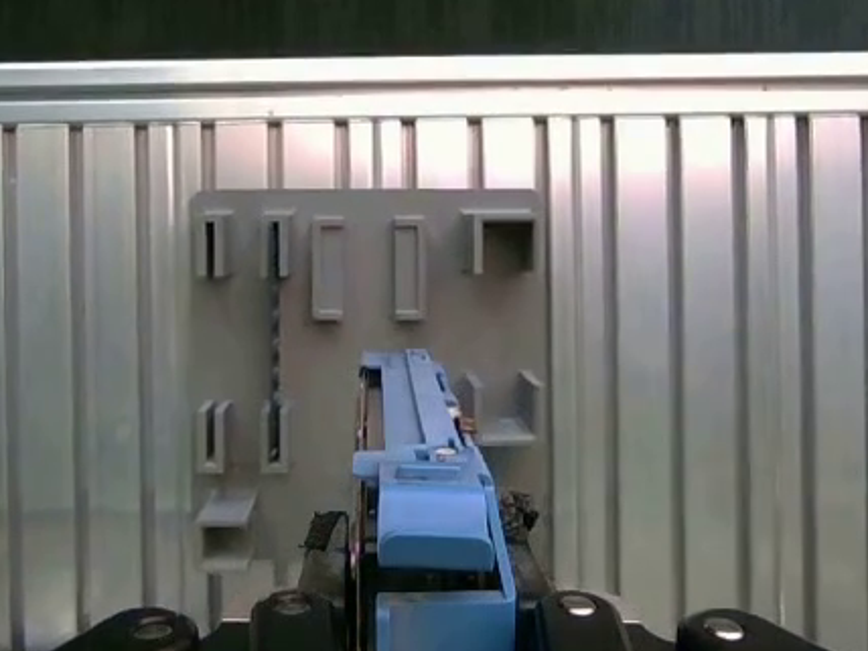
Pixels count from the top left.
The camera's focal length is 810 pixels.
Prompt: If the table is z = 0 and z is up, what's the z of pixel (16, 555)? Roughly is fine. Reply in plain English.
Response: Pixel (16, 555) is 0 centimetres above the table.

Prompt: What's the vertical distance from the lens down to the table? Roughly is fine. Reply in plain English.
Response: The camera is 48 centimetres above the table.

